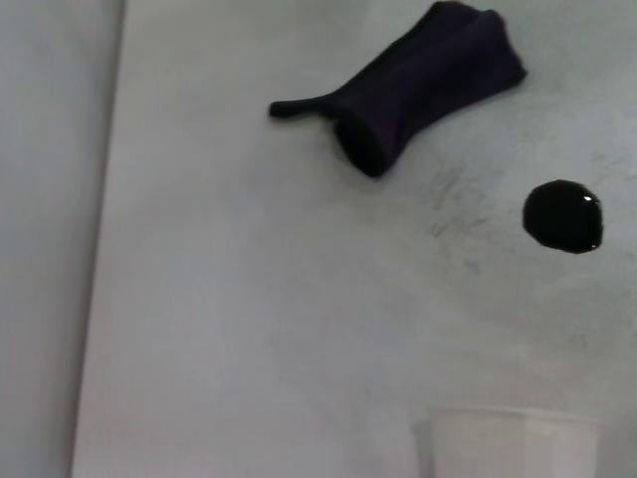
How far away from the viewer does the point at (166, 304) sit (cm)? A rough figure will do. 43 centimetres, roughly.
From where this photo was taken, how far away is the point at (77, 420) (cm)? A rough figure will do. Roughly 42 centimetres from the viewpoint.
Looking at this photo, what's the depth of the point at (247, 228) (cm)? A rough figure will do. The camera is 44 centimetres from the point at (247, 228).
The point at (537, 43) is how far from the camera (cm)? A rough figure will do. It's 40 centimetres away.
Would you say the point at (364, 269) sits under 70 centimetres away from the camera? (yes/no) yes
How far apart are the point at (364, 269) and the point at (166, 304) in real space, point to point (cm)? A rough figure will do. About 15 centimetres.
